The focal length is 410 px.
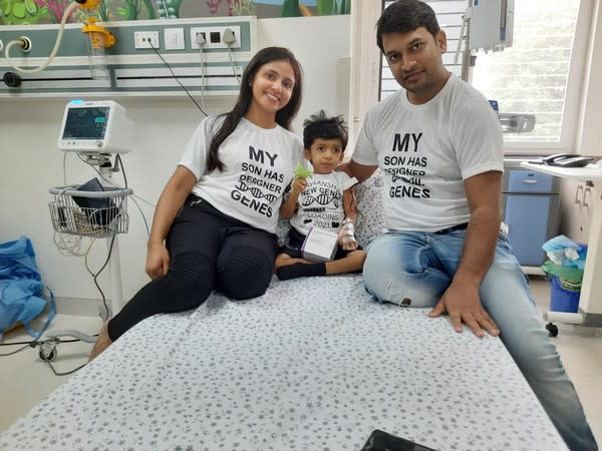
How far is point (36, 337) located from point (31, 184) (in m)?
0.88

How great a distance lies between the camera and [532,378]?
3.34ft

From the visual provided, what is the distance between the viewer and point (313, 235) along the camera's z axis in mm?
1491

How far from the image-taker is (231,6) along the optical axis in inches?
79.0

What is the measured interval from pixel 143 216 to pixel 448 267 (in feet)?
5.61

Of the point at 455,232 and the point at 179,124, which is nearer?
the point at 455,232

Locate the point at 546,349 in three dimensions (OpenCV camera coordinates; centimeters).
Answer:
(60, 31, 101)

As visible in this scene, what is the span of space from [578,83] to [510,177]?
3.09ft

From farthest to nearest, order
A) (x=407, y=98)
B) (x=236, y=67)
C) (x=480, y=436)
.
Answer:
(x=236, y=67), (x=407, y=98), (x=480, y=436)

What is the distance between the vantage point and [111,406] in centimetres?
72

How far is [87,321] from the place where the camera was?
224 centimetres

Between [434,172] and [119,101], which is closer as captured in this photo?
[434,172]

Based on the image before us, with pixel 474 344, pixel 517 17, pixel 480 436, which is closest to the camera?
pixel 480 436

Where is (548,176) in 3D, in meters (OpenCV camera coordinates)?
(1.68, -0.33, 2.78)

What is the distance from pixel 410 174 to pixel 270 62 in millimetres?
692

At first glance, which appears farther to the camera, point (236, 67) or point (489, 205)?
point (236, 67)

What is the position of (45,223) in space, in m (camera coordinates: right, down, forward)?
(-1.49, -0.01, 2.39)

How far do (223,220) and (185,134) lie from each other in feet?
2.97

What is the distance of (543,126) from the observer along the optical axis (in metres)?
3.10

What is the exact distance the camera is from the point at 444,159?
124cm

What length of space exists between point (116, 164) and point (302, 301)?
1.18 meters

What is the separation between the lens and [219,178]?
1.50m

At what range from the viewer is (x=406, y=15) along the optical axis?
3.80 ft
